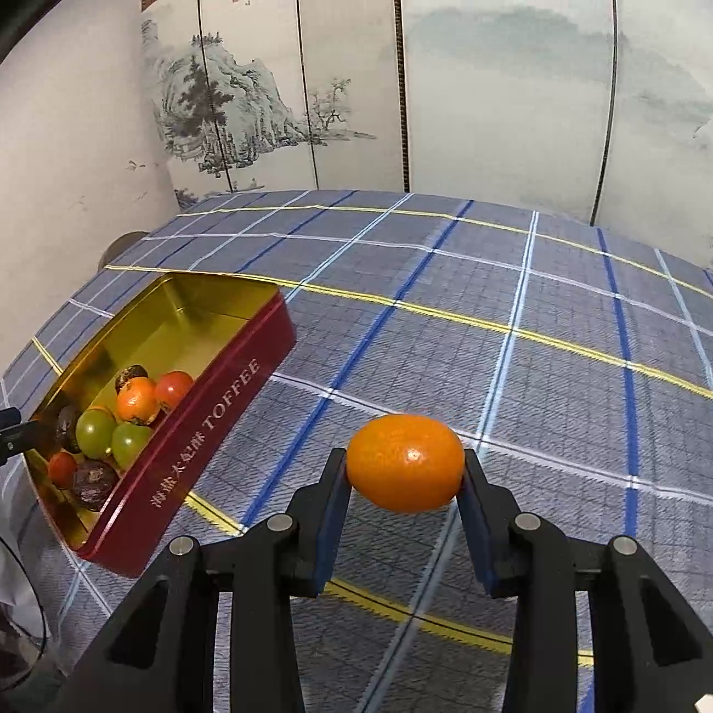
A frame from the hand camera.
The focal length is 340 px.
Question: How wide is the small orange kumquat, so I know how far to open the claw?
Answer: For the small orange kumquat, the width is 0.04 m.

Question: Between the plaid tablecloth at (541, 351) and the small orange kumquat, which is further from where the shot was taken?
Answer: Of the small orange kumquat and the plaid tablecloth, the one farther from the camera is the plaid tablecloth.

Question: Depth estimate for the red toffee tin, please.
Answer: Seen from the camera, the red toffee tin lies at a depth of 0.19 m.

